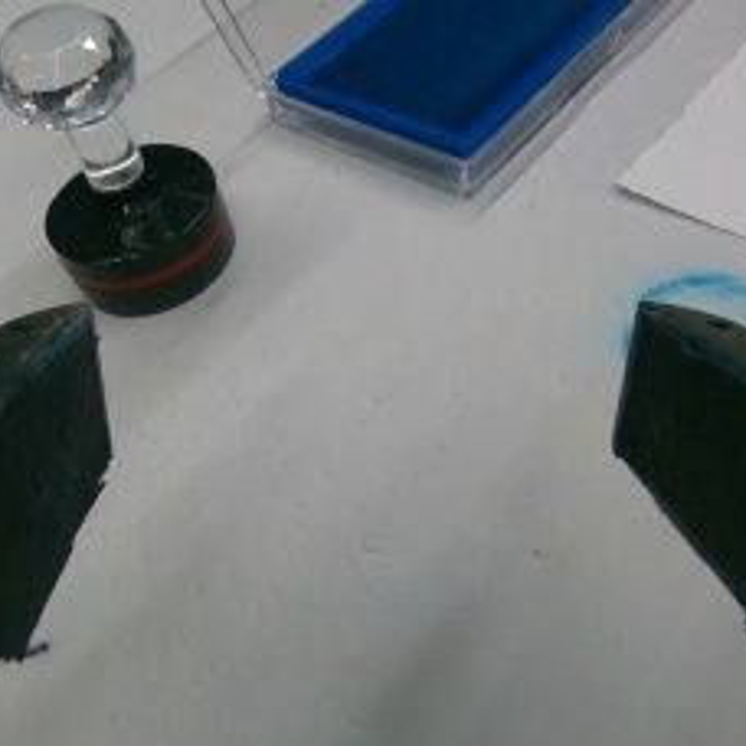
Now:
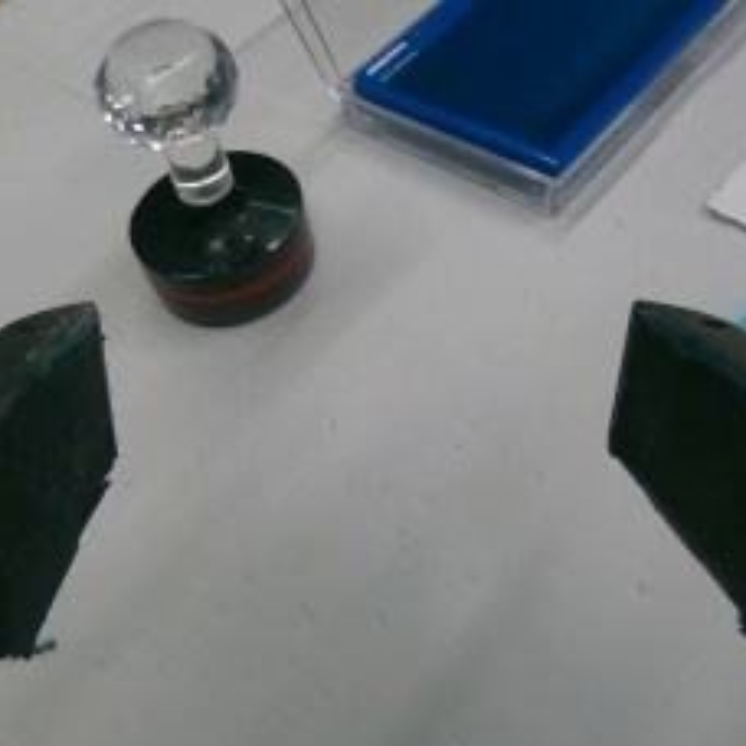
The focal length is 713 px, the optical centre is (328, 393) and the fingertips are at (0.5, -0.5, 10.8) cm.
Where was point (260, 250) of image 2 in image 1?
[173, 236]
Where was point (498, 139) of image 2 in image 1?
[413, 125]
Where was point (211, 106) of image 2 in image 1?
[107, 80]
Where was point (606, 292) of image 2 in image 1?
[518, 269]
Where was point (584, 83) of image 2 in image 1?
[498, 72]
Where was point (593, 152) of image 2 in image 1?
[506, 135]
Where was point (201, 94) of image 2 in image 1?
[94, 68]
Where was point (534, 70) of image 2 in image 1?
[451, 62]
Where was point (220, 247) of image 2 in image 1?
[134, 234]
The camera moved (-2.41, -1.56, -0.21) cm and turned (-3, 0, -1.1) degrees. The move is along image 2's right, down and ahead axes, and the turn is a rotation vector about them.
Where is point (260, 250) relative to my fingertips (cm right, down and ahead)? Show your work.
Match in image 1: (173, 236)
Lens distortion: small
With the camera's turn undone = (173, 236) rotated by (3, 0, 1.1) degrees = (174, 193)
Disparity in x = 174 - 260 = -86 px
Pixels from centre = 174 - 328 = -154 px
Depth = (focal length · move right - pixels from centre · move ahead) / disparity = (713 · (-2.41) - (-154) · (-0.21)) / (-86) = (-1718.33 - 32.34) / (-86) = -1750.67 / (-86) = 20.4 cm
Right of the camera = (x - centre x) · depth / focal length = (260 - 328) · 20.4 / 713 = -1.9 cm
Down from the camera = (y - centre y) · depth / focal length = (250 - 393) · 20.4 / 713 = -4.1 cm
From the fingertips = (right, down, depth) - fingertips = (-1.9, -4.1, 20.4) - (0.5, -0.5, 10.8) = (-2.4, -3.6, 9.6) cm
Between the fingers? no
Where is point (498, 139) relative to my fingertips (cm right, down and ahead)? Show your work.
Match in image 1: (413, 125)
Lens distortion: small
With the camera's turn undone = (413, 125) rotated by (3, 0, 1.1) degrees = (420, 83)
Disparity in x = 420 - 498 = -78 px
Pixels from centre = 420 - 328 = 92 px
Depth = (focal length · move right - pixels from centre · move ahead) / disparity = (713 · (-2.41) - 92 · (-0.21)) / (-78) = (-1718.33 - (-19.32)) / (-78) = -1699.01 / (-78) = 21.8 cm
Right of the camera = (x - centre x) · depth / focal length = (498 - 328) · 21.8 / 713 = 5.2 cm
Down from the camera = (y - centre y) · depth / focal length = (139 - 393) · 21.8 / 713 = -7.8 cm
From the fingertips = (right, down, depth) - fingertips = (5.2, -7.8, 21.8) - (0.5, -0.5, 10.8) = (4.7, -7.3, 11.0) cm
Between the fingers? no
